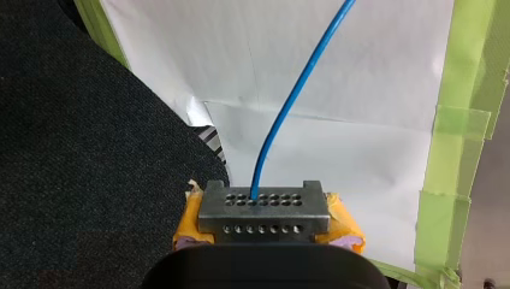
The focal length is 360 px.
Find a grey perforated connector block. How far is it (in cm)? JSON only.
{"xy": [285, 217], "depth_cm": 11.5}
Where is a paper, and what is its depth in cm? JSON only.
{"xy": [366, 159], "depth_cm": 36.4}
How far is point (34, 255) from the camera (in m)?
0.34
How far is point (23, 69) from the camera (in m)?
0.41
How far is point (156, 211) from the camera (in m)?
0.42
